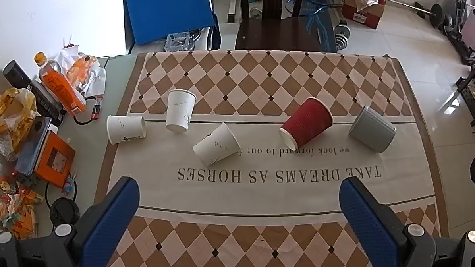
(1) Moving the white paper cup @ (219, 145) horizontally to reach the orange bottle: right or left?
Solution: Left
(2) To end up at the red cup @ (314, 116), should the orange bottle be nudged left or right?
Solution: Right
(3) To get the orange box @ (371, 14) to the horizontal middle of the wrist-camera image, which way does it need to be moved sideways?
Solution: Left
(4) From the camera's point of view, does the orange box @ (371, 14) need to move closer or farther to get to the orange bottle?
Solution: Closer
